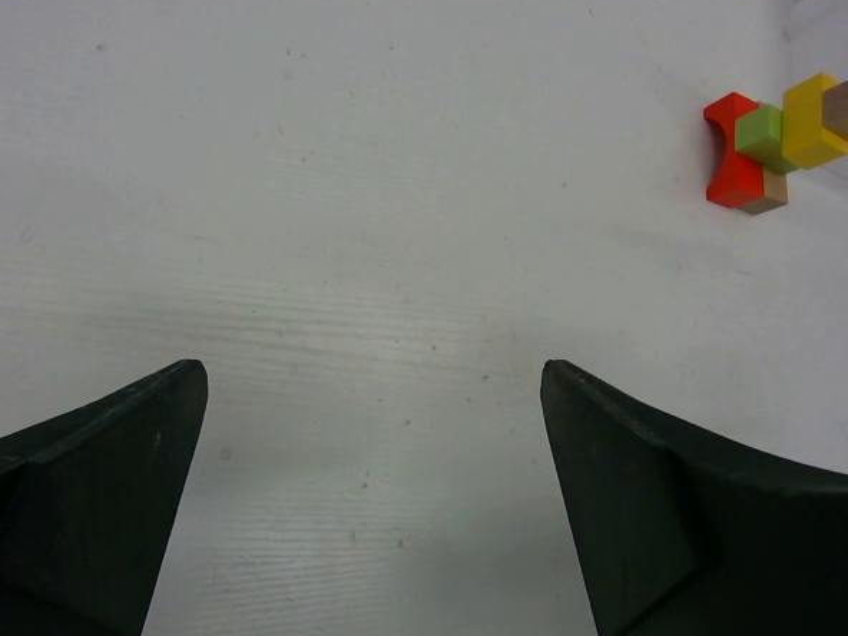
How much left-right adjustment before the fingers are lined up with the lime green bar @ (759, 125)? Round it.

Best guess: 25 cm right.

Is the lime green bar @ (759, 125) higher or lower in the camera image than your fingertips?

In the camera image, the lime green bar @ (759, 125) appears higher than the fingertips.

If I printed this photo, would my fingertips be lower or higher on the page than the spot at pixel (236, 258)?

In the photo, the fingertips appear lower than the spot at pixel (236, 258).

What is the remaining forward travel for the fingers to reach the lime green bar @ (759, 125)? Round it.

About 26 cm.

